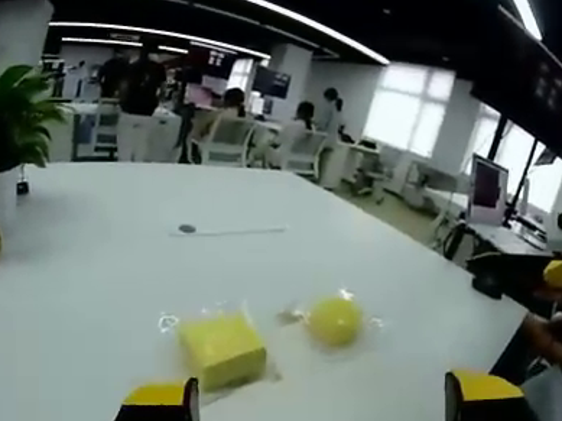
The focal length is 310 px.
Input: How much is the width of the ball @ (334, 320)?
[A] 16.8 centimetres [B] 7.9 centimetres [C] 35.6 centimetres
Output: [B] 7.9 centimetres
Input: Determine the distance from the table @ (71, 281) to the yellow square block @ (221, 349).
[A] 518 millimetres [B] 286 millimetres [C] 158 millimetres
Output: [B] 286 millimetres
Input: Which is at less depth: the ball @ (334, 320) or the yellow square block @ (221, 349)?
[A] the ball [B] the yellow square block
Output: [B] the yellow square block
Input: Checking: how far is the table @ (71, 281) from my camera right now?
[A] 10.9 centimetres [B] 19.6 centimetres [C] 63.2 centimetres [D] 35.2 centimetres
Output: [D] 35.2 centimetres
